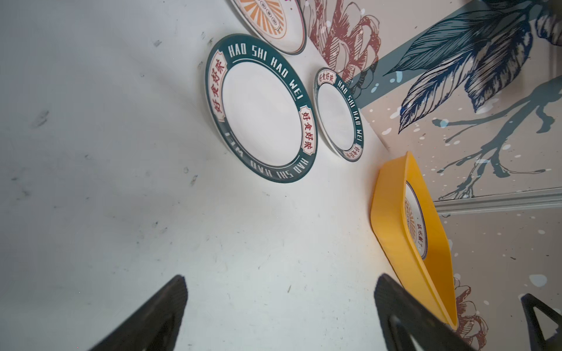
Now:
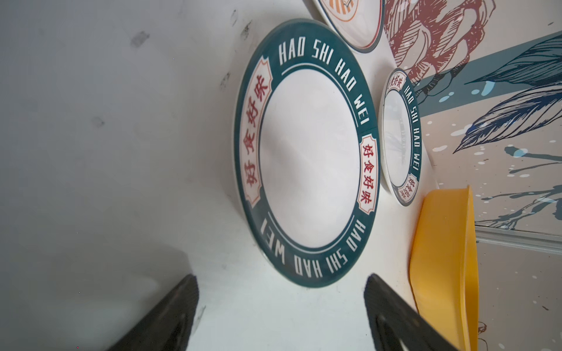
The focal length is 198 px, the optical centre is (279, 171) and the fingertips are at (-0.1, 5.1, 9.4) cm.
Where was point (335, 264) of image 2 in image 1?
[284, 176]
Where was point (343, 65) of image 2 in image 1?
[276, 61]
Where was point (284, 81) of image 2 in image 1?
[235, 66]
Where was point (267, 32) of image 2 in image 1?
[220, 39]
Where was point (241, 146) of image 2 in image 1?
[210, 90]
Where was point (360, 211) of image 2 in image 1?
[304, 153]
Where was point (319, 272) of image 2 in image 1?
[269, 174]
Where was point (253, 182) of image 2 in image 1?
[219, 111]
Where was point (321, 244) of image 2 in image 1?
[273, 164]
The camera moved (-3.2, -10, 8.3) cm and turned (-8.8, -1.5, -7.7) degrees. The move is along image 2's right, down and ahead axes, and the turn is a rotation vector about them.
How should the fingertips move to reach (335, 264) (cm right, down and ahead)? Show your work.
Same point in image 1: (284, 176)
Lens distortion: small
Corrected for the turn = (284, 176) rotated by (8.8, 1.5, 7.7) degrees = (291, 147)
Disparity in y = 147 − 264 = -117 px
Pixels from centre = 147 − 171 = -24 px
Depth = (focal length × move down − pixels from centre × move ahead) / disparity = (198 × (-10) − (-24) × 8.3) / (-117) = (-1980 − (-199.2)) / (-117) = -1780.8 / (-117) = 15.2 cm
Right of the camera ≈ 4.3 cm
Down from the camera ≈ 6.7 cm
Offset = (right, down, depth) − fingertips = (4.3, 6.7, 15.2) − (-0.1, 5.1, 9.4) = (4.4, 1.6, 5.8) cm
Between the fingers? no
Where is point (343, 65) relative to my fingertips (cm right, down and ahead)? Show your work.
Same point in image 1: (276, 61)
Lens distortion: small, but non-square pixels can throw off triangulation
Depth by eye ≈ 17.6 cm
Right of the camera ≈ 5.7 cm
Down from the camera ≈ -8.8 cm
Offset = (right, down, depth) − fingertips = (5.7, -8.8, 17.6) − (-0.1, 5.1, 9.4) = (5.8, -13.9, 8.2) cm
Between the fingers? no
